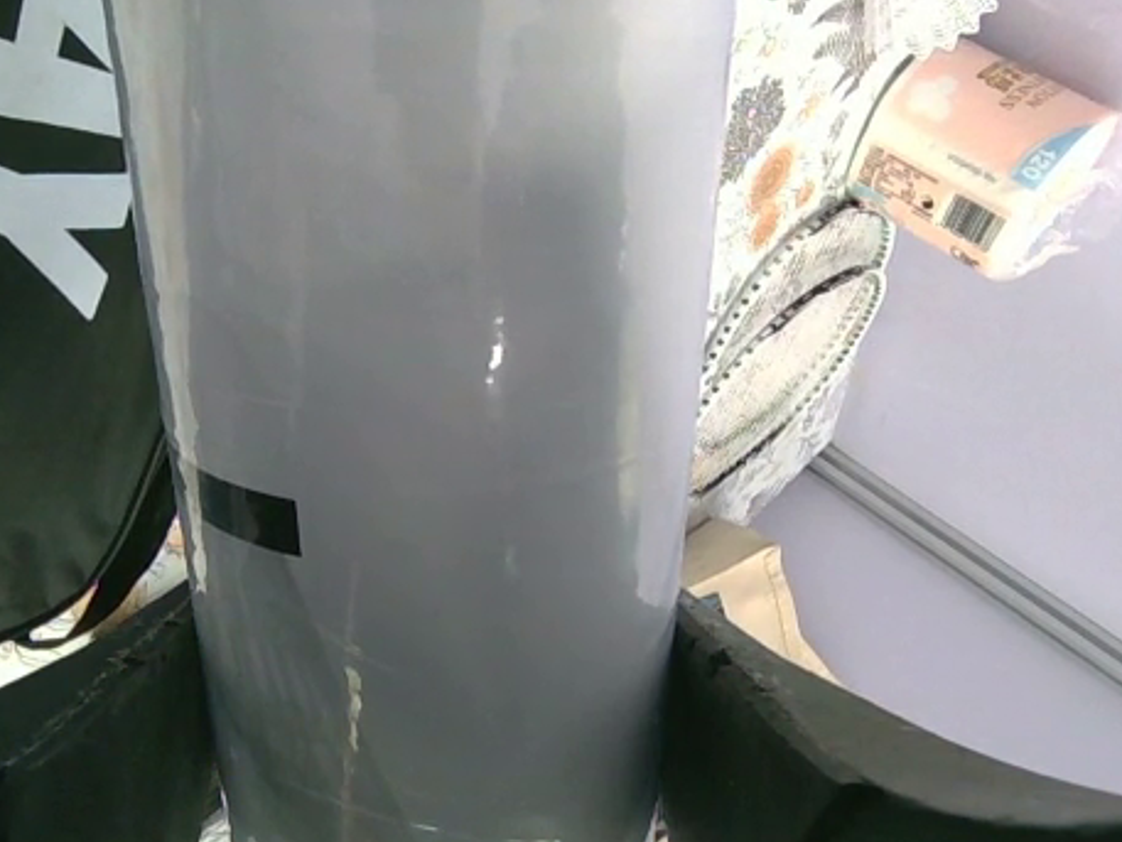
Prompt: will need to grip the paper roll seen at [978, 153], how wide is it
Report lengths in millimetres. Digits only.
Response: 126

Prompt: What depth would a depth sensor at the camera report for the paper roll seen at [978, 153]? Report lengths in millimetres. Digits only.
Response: 539

